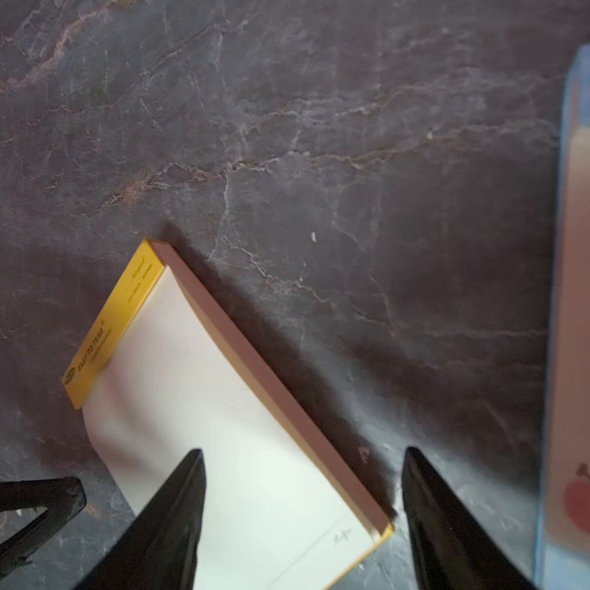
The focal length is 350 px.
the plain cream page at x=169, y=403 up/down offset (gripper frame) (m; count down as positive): 0.023
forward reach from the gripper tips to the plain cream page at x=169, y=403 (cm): 4.6
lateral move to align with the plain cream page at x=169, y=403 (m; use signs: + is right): -0.056
